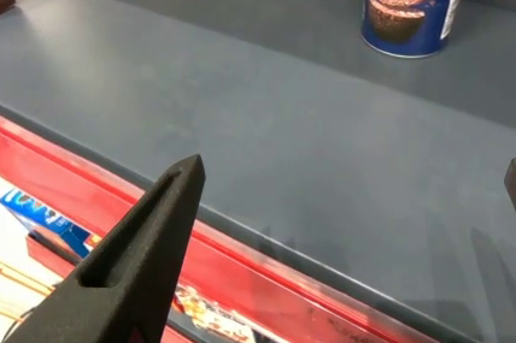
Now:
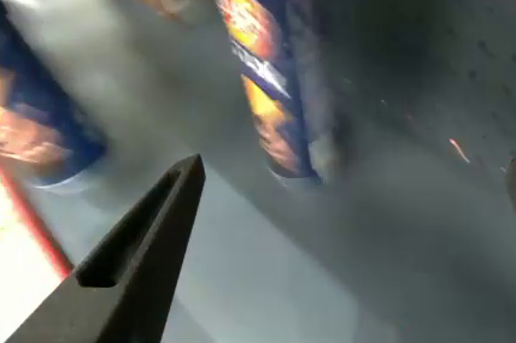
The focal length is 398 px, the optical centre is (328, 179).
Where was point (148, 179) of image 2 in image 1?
[172, 71]
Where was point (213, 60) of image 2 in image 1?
out of view
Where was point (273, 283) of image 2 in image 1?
[398, 147]
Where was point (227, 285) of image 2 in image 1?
[343, 162]
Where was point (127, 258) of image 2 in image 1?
on the gripper
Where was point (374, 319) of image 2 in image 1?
out of view
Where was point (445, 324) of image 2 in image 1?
out of view
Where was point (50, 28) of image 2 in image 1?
out of view
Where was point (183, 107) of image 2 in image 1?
out of view
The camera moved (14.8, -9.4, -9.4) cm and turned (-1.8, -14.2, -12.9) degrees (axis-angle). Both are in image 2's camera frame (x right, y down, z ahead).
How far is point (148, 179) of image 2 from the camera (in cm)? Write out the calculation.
Match in image 1: (172, 71)
Lens distortion: small
With the camera's turn undone = (172, 71) rotated by (1.8, 14.2, 12.9) degrees = (303, 44)
Parallax in x = 303 - 148 = 155 px
Pixels from centre = 303 - 328 = -25 px
Depth = (focal length · move right - pixels from centre · move ahead) / parallax = (398 · 14.8 - (-25) · (-9.4)) / 155 = (5890.4 - 235) / 155 = 5655.4 / 155 = 36.5 cm
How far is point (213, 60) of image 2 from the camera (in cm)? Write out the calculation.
Match in image 1: out of view, so can't triangulate
Estimated depth ≈ 44.7 cm
